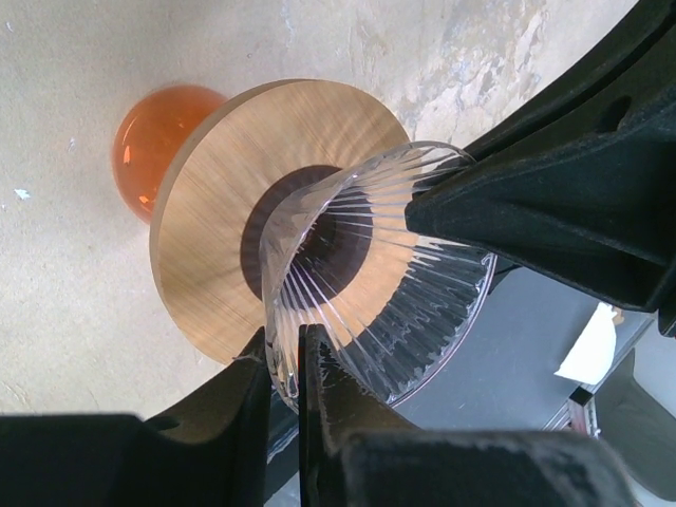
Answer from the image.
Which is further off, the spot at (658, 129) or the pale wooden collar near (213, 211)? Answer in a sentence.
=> Seen from the camera, of the spot at (658, 129) and the pale wooden collar near (213, 211) the further one is the pale wooden collar near (213, 211).
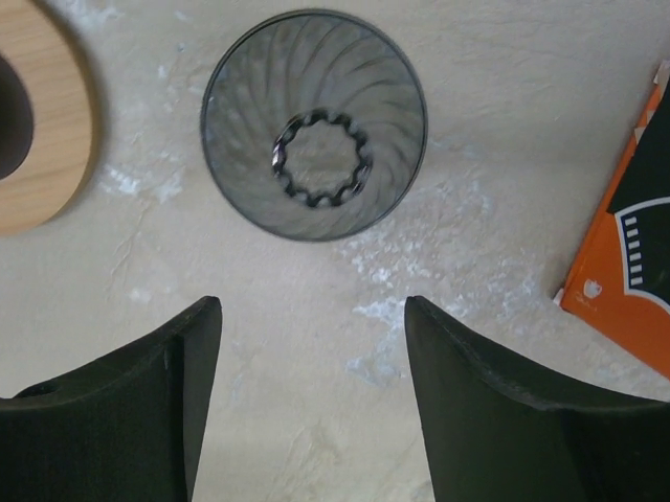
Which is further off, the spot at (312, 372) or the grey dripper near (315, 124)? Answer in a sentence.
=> Seen from the camera, of the spot at (312, 372) and the grey dripper near (315, 124) the further one is the spot at (312, 372).
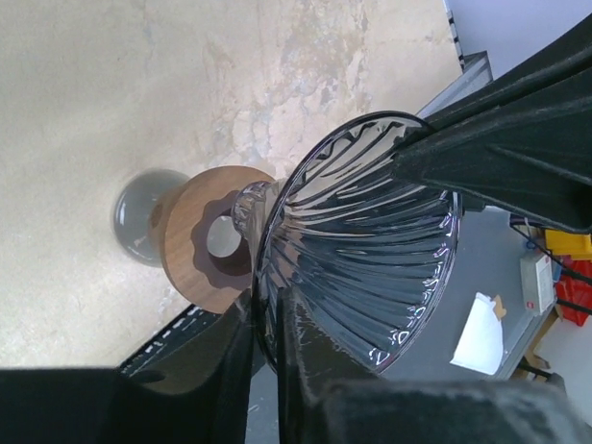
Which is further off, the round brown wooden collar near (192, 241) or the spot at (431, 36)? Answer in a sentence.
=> Seen from the camera, of the round brown wooden collar near (192, 241) and the spot at (431, 36) the further one is the spot at (431, 36).
